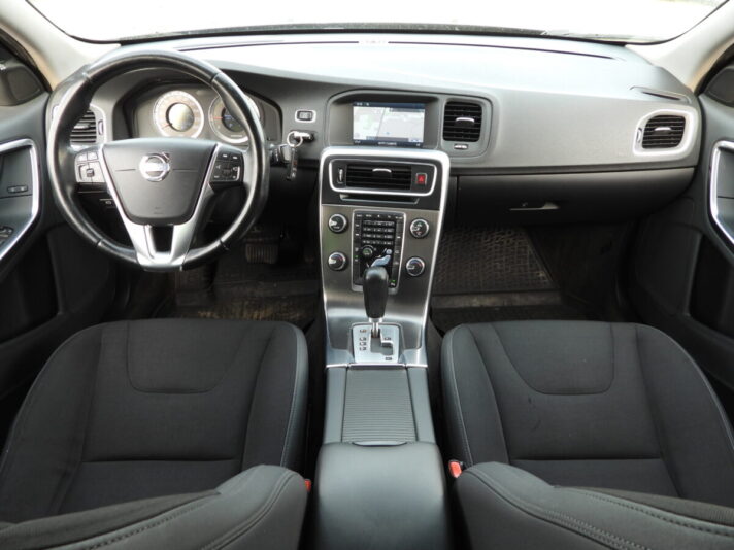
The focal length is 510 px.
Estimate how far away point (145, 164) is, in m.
0.858
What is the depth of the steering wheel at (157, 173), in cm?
90.5
